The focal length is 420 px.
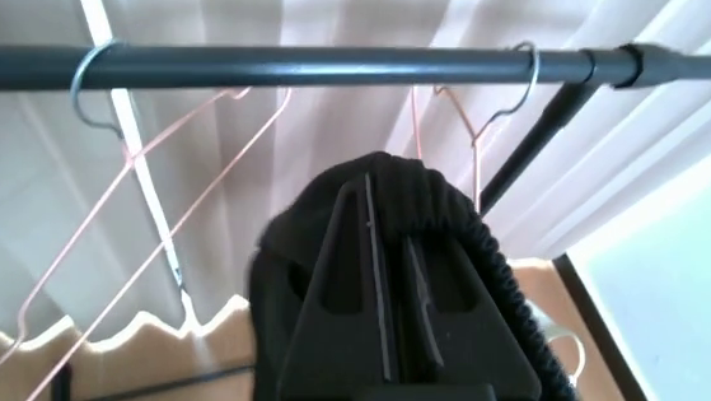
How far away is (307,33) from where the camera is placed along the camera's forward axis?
0.538m

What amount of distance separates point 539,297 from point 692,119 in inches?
35.00

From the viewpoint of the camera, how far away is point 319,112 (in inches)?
27.42

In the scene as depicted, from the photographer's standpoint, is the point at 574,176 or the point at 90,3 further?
the point at 574,176

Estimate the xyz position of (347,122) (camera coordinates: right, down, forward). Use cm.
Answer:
(-1.4, -13.7, 73.8)

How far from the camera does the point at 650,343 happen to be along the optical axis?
1.377 metres

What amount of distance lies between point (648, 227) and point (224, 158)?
1.361 metres

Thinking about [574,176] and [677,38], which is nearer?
[677,38]

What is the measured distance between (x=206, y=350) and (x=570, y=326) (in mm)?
1345

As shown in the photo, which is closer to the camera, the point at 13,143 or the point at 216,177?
the point at 13,143

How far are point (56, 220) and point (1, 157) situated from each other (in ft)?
0.608

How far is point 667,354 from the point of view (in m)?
1.328

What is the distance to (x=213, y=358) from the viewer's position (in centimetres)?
125.4

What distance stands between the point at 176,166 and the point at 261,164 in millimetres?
138

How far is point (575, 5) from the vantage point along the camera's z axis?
2.003 ft

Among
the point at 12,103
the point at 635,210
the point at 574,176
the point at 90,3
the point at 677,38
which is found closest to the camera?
the point at 90,3

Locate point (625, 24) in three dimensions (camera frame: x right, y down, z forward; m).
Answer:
(0.429, -0.280, 0.663)

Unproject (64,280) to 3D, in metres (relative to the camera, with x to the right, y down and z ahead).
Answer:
(-0.624, 0.172, 0.873)

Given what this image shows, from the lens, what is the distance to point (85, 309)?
1.011 metres

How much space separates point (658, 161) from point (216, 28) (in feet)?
3.977

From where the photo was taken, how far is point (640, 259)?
1395 mm

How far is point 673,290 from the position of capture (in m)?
1.297

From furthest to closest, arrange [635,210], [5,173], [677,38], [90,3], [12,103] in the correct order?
[635,210] → [677,38] → [5,173] → [12,103] → [90,3]
